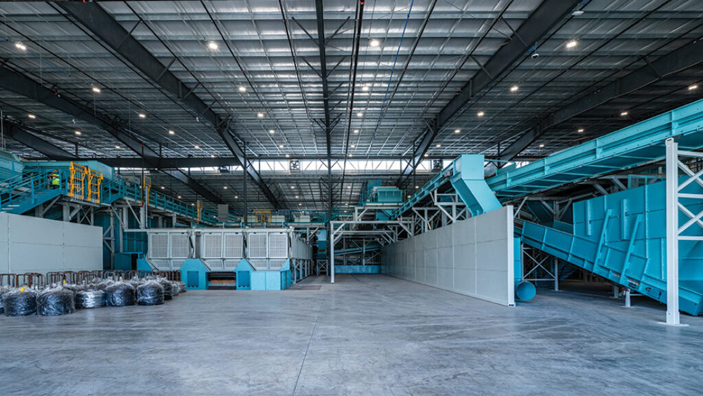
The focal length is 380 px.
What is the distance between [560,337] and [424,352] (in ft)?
10.3

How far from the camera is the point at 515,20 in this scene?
529 inches

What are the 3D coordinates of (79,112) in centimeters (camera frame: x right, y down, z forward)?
(-1486, -467, 2053)

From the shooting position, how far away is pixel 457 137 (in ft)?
89.3

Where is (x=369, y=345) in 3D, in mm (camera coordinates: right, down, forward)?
(324, 2729, 6969)

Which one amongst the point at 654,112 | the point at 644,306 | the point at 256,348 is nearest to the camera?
the point at 256,348

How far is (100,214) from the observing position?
22.7 metres

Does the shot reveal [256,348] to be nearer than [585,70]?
Yes

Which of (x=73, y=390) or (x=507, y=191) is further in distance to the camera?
(x=507, y=191)

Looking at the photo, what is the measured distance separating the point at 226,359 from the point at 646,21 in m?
16.9

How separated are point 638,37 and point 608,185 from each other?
5640 mm

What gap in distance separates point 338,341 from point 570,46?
566 inches

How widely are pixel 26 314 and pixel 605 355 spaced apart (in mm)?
14369

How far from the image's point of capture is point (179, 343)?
7.24 m

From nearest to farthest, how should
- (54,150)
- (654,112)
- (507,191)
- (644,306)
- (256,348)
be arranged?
(256,348) → (644,306) → (507,191) → (654,112) → (54,150)

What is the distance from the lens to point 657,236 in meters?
11.0

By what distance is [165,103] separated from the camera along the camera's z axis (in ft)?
67.7

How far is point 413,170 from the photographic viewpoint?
88.8 ft

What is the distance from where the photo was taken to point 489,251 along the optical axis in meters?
13.0

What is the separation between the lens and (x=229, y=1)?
495 inches

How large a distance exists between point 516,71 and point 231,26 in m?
12.3

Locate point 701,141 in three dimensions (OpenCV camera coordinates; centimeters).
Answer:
(855, -138, 917)

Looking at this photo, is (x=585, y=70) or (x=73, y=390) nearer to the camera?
(x=73, y=390)
